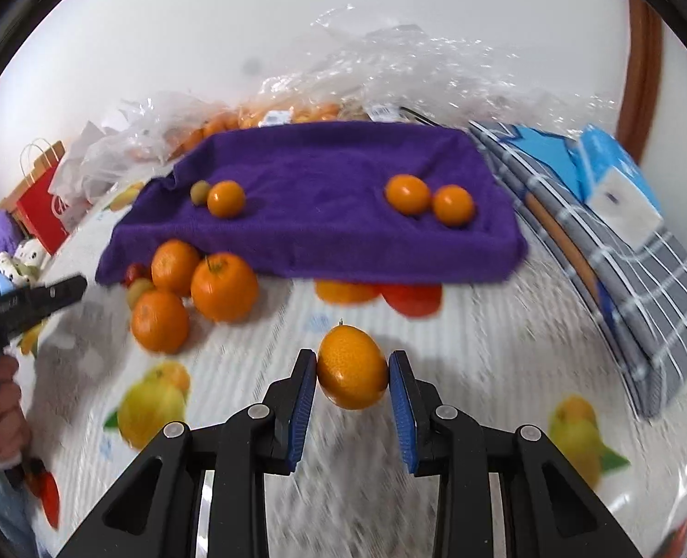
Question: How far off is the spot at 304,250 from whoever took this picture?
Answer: 0.175 m

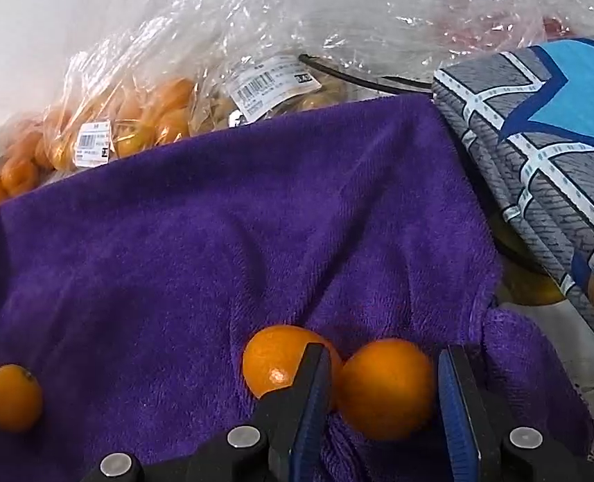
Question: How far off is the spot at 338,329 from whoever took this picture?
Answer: 0.164 m

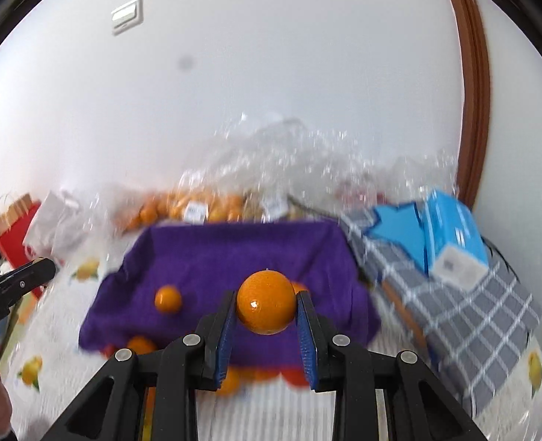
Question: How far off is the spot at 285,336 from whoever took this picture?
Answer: 0.218 m

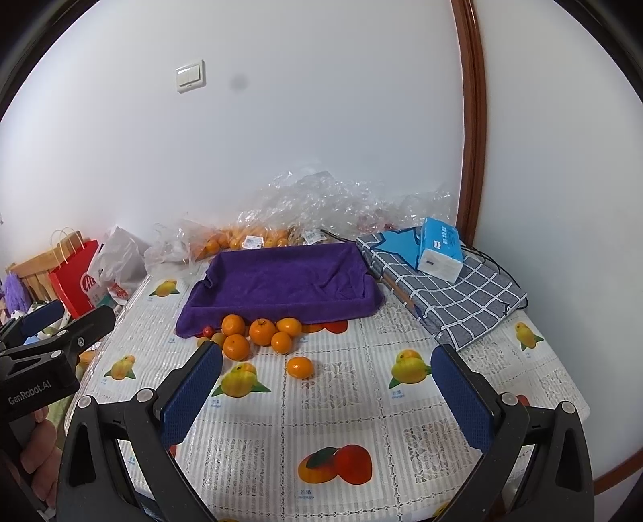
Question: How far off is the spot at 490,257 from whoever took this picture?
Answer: 0.560 m

